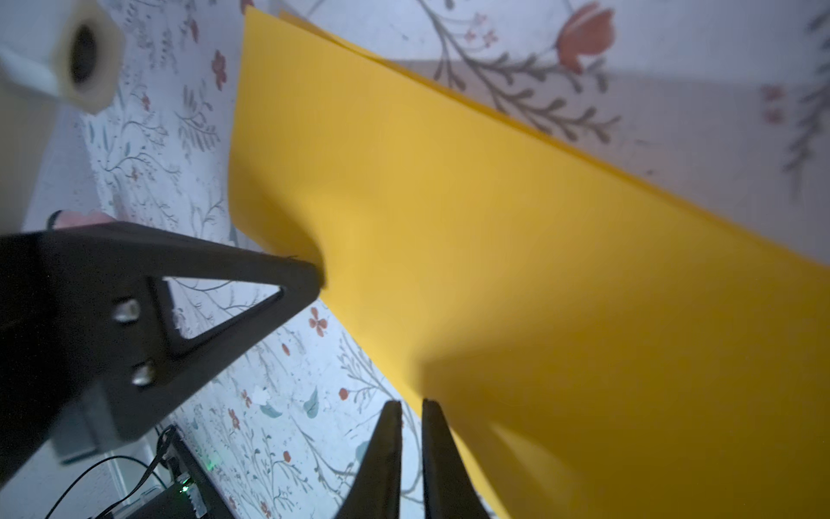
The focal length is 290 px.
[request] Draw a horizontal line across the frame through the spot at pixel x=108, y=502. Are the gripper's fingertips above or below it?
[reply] above
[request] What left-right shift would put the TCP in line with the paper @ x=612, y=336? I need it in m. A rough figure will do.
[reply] right 0.05
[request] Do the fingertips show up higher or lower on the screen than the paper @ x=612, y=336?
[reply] lower
